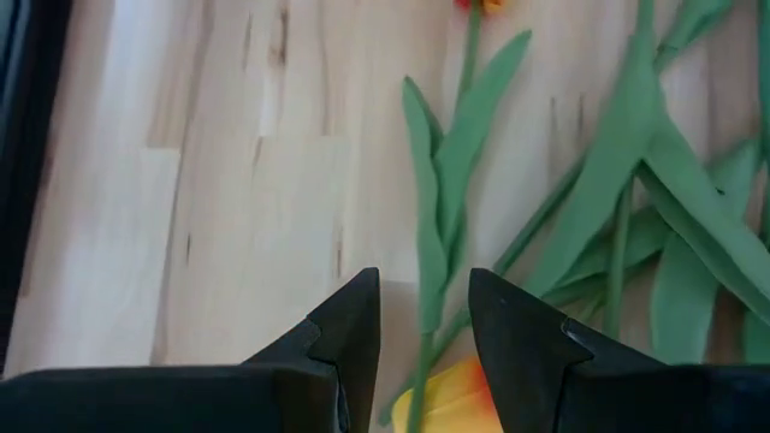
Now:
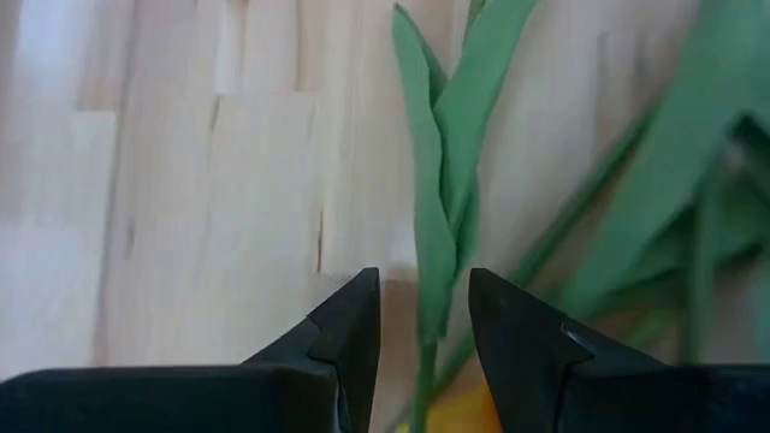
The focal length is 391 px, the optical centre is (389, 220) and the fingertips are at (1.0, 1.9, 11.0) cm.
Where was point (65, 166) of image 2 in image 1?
[135, 192]
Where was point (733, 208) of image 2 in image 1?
[638, 227]
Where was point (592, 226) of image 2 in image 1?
[546, 244]
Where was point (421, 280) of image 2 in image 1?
[420, 286]
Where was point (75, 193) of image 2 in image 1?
[142, 213]
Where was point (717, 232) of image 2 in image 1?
[627, 245]
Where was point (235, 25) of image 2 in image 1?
[275, 85]
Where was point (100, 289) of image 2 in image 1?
[162, 290]
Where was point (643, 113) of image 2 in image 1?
[580, 159]
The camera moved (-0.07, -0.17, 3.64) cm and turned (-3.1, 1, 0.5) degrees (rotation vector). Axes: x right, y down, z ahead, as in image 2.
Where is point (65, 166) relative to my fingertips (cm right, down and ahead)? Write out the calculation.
Match in image 1: (135, 192)
Lens distortion: small
With the camera's turn undone = (135, 192) rotated by (3.1, -1, -0.5) degrees = (123, 172)
Shift in x = 123 − 65 = 58 px
Pixels from centre = 123 − 389 = -266 px
Depth = (focal length × move right − pixels from centre × move ahead) / shift = (391 × (-0.07) − (-266) × 3.64) / 58 = (-27.37 − (-968.24)) / 58 = 940.87 / 58 = 16.2 cm
Right of the camera ≈ -13.6 cm
Down from the camera ≈ -2.3 cm
From the fingertips = (right, down, depth) − fingertips = (-13.6, -2.3, 16.2) − (1.0, 1.9, 11.0) = (-14.6, -4.2, 5.2) cm
Between the fingers? no
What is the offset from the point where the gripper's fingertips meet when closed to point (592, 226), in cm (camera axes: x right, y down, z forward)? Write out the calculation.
Match in image 1: (546, 244)
Lens distortion: small
With the camera's turn undone = (546, 244) rotated by (3.1, -1, -0.5) degrees = (538, 221)
Shift in x = 538 − 592 = -54 px
Pixels from centre = 538 − 389 = 149 px
Depth = (focal length × move right − pixels from centre × move ahead) / shift = (391 × (-0.07) − 149 × 3.64) / (-54) = (-27.37 − 542.36) / (-54) = -569.73 / (-54) = 10.6 cm
Right of the camera = (x − centre x) × depth / focal length = (592 − 389) × 10.6 / 391 = 5.5 cm
Down from the camera = (y − centre y) × depth / focal length = (226 − 220) × 10.6 / 391 = 0.2 cm
From the fingertips = (right, down, depth) − fingertips = (5.5, 0.2, 10.6) − (1.0, 1.9, 11.0) = (4.5, -1.7, -0.4) cm
Between the fingers? maybe
